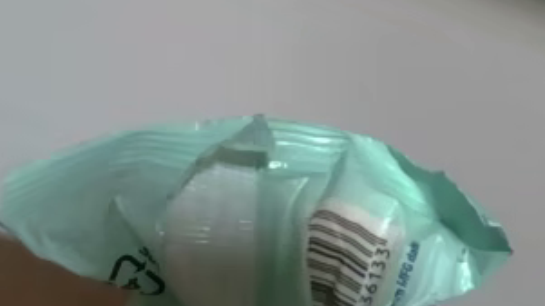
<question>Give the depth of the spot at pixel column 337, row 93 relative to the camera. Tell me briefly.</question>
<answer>Depth: 500mm.</answer>
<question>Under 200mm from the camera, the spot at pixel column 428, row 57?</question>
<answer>No.</answer>
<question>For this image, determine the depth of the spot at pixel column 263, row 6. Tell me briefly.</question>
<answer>The depth is 466mm.</answer>
